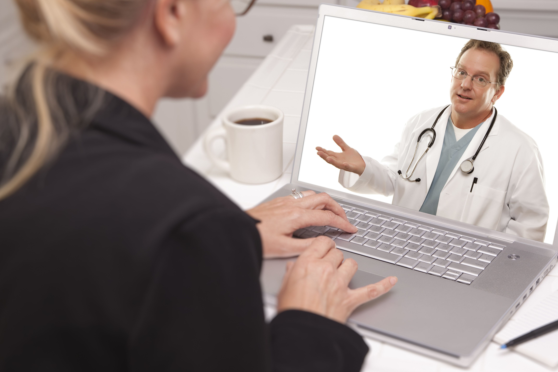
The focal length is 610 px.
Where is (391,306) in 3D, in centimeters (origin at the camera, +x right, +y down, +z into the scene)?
(14, 15, 74)

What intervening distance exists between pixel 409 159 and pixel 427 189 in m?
0.05

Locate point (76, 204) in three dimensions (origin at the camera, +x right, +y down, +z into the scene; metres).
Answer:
(-0.15, 0.01, 0.44)

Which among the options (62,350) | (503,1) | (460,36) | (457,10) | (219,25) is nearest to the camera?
(62,350)

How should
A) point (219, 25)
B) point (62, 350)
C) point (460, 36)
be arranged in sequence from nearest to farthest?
point (62, 350), point (219, 25), point (460, 36)

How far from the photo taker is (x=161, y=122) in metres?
2.81

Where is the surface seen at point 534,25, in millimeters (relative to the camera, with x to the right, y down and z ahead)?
(935, -587, 2178)

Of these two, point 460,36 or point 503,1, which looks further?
point 503,1

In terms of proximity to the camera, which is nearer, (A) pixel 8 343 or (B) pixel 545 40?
(A) pixel 8 343

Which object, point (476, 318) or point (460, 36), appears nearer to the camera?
point (476, 318)

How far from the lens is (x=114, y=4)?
1.60 ft

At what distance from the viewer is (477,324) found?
0.70 meters

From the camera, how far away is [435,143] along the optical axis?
900 millimetres

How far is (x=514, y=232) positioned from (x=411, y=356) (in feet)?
0.96

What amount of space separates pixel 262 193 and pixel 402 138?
0.89 ft

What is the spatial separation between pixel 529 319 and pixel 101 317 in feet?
1.68

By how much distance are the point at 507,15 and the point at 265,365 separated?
6.62 ft

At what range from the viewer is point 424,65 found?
92 cm

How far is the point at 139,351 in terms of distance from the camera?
45 centimetres

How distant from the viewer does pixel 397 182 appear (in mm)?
941

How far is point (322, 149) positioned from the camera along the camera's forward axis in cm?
101

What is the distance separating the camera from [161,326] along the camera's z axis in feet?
1.48

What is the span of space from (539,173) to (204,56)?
1.67 feet
